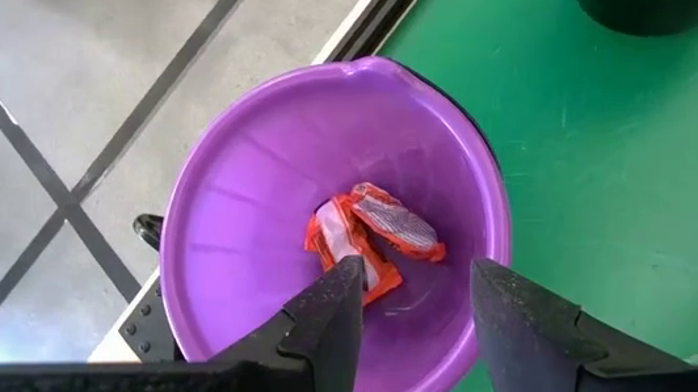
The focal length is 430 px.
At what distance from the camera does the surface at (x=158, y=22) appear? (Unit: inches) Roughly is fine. 65 inches
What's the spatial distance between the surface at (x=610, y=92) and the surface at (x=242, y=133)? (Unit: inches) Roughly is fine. 10 inches
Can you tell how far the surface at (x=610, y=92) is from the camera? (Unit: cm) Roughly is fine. 28 centimeters
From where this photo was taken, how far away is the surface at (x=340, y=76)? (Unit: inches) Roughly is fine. 8 inches
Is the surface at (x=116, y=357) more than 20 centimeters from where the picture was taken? yes
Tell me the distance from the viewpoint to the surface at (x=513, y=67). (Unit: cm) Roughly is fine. 31 centimeters
